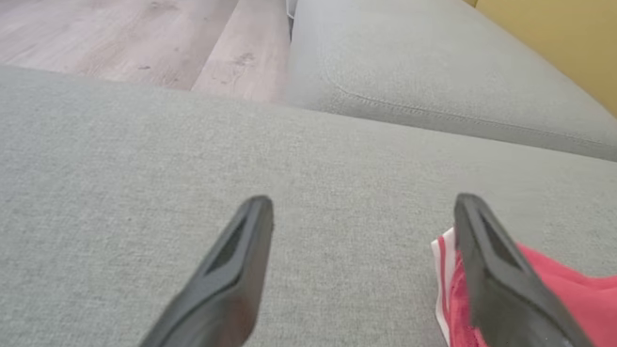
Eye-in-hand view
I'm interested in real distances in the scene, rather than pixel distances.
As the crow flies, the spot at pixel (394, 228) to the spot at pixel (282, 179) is 8.5 cm.
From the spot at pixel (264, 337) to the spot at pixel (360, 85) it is 48.1 cm.
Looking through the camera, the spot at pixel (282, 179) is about 32.1 cm away.
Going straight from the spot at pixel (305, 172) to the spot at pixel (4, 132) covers 20.2 cm.
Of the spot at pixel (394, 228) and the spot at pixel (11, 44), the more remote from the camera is the spot at pixel (11, 44).
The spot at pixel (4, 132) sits 32.4 cm from the camera.
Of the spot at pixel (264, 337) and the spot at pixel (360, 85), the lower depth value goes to the spot at pixel (264, 337).
